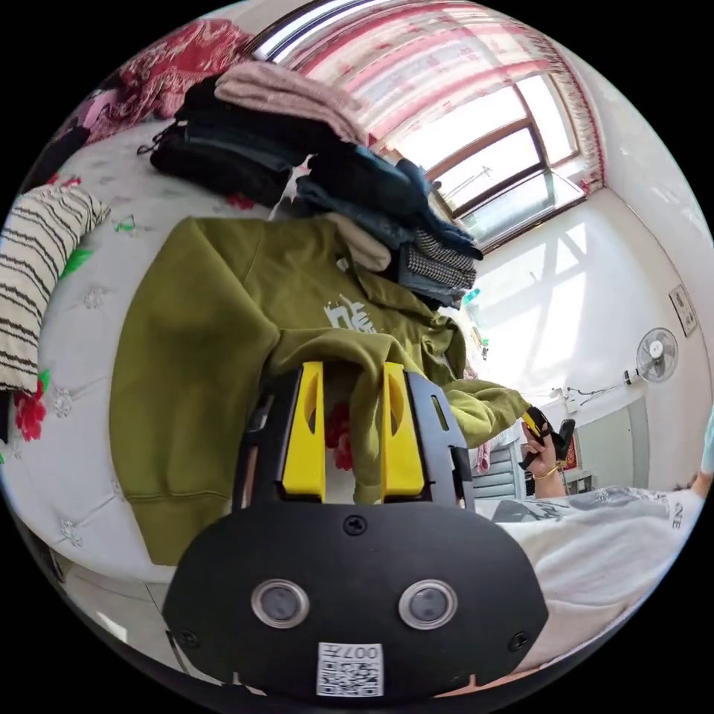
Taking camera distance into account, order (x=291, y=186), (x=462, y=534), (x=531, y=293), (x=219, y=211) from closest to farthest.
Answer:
(x=462, y=534)
(x=219, y=211)
(x=291, y=186)
(x=531, y=293)

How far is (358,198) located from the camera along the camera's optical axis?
1.253 feet

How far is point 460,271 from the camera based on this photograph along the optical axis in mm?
566

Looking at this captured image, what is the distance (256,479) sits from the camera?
6.0 centimetres

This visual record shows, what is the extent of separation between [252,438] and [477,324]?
209.6 centimetres

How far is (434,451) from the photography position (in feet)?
0.235

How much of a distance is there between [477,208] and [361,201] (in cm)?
200.0

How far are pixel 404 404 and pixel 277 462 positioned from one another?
5.8 cm

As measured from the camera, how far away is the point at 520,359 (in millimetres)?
1471

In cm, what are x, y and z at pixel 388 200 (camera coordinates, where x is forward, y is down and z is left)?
(39.0, -36.9, -6.7)

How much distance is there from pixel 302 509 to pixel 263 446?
3.1 centimetres

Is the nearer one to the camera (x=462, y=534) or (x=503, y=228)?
(x=462, y=534)

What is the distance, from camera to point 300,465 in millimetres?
66

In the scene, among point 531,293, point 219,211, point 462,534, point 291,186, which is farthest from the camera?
point 531,293

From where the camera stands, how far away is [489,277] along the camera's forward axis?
1.723m

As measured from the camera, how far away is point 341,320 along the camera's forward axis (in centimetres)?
39.3

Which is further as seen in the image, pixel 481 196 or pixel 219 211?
pixel 481 196

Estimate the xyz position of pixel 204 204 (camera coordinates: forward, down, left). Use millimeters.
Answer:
(262, -303, 295)

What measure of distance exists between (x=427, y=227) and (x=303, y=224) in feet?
0.979

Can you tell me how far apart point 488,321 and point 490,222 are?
1025 mm

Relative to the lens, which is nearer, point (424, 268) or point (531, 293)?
point (424, 268)

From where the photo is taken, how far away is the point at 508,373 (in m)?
1.528

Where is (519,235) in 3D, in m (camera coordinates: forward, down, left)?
(1.350, -1.154, -1.457)
